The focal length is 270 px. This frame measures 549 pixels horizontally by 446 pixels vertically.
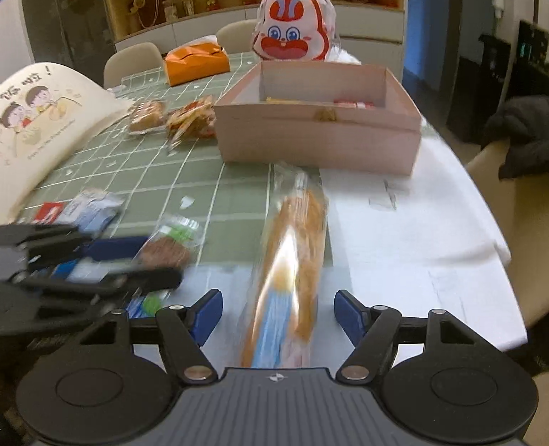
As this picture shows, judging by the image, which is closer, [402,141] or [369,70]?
[402,141]

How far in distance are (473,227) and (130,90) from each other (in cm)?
81.6

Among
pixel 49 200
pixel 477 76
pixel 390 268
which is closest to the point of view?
pixel 390 268

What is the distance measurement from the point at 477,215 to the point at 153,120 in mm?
420

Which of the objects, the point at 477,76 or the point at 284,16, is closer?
the point at 284,16

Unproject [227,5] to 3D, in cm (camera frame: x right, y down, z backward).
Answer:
(-27.8, -128.0, -116.3)

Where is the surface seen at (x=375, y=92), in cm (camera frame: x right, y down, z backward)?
(15.1, -19.8, -34.9)

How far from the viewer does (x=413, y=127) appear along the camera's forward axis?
0.673ft

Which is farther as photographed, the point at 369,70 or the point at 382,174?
the point at 369,70

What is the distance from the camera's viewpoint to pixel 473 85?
55.28 inches

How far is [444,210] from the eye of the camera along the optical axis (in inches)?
8.04

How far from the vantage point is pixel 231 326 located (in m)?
0.155

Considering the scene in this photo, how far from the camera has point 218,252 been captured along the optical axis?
19.5 centimetres

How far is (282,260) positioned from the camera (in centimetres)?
13.1

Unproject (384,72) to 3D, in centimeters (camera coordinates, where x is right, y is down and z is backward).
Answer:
(16.3, -22.5, -32.7)

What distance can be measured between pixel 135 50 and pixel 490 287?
1627 mm

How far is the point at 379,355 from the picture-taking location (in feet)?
0.200

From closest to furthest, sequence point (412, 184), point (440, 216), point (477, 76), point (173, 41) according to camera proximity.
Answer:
point (440, 216) → point (412, 184) → point (173, 41) → point (477, 76)

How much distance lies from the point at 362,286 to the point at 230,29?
120.6 cm

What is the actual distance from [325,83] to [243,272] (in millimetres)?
318

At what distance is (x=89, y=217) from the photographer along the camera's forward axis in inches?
8.58

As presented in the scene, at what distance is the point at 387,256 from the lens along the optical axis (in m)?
0.182

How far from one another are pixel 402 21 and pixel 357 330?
1.542 meters
